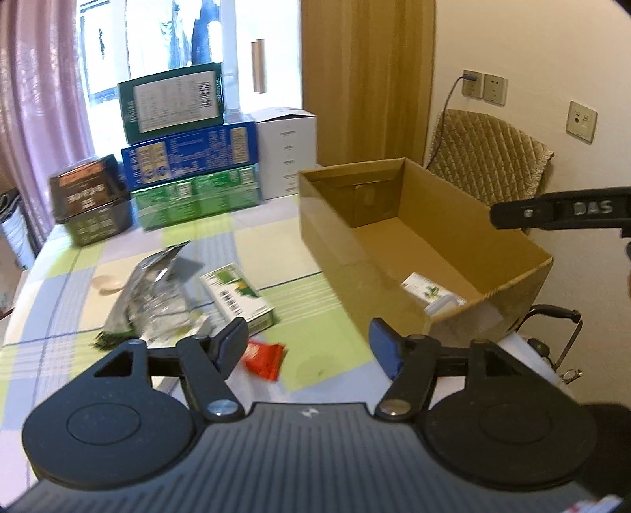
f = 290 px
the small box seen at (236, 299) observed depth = 0.373 m
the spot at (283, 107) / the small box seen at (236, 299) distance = 0.495 m
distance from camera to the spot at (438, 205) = 0.459 m
